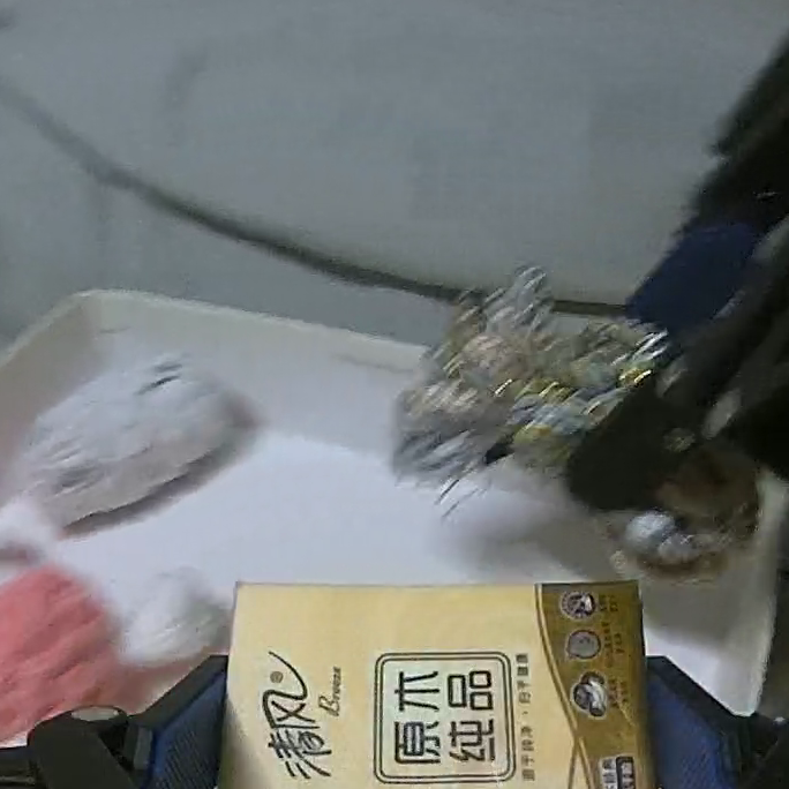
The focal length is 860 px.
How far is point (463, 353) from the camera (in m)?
0.19
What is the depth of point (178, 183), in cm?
30.5
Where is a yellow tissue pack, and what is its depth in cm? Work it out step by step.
Position in the image: (398, 731)
Edges: (224, 735), (649, 732)
Span in the image = √((649 − 224)² + (735 − 732)²) = 425 px
Real span ≈ 6.4 cm
Distance = focal length × real span ÷ span in the image = 860 × 6.4 ÷ 425 = 13.0 cm
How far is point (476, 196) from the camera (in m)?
0.27
